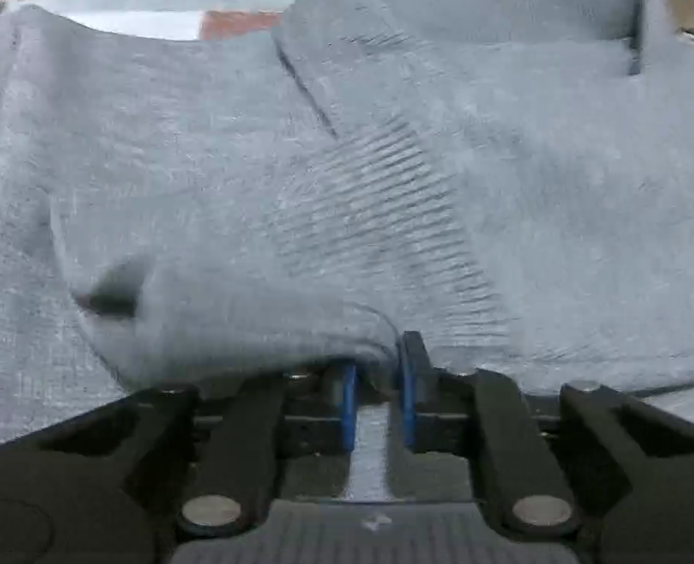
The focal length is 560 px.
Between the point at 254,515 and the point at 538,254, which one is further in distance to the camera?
the point at 538,254

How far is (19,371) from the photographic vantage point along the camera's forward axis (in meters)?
0.126

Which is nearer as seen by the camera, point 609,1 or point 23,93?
point 23,93

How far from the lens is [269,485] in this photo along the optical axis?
71 millimetres

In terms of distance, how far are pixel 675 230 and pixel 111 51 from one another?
24.4 centimetres

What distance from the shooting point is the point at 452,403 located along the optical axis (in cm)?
10.3

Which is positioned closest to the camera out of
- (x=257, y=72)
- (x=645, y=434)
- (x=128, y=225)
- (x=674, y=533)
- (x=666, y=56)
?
(x=674, y=533)

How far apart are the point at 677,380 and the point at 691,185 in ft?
0.310

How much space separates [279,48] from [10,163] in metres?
0.137

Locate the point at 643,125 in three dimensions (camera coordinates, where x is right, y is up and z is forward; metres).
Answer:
(0.138, 0.071, 0.231)

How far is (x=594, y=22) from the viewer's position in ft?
0.950

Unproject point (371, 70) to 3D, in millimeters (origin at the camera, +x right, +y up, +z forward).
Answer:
(10, 89, 229)

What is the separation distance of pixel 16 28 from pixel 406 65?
0.530ft

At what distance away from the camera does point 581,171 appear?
0.662 ft

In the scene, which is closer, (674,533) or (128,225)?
(674,533)

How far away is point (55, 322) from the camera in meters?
0.138

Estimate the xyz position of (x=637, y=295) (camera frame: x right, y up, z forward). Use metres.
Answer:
(0.103, -0.007, 0.183)

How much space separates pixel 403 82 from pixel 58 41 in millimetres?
141

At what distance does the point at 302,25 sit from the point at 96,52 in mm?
95

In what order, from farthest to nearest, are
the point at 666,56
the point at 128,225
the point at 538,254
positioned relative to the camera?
the point at 666,56 → the point at 538,254 → the point at 128,225

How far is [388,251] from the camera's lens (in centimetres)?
17.1

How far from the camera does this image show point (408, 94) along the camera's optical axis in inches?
8.62

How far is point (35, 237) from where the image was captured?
0.146 m
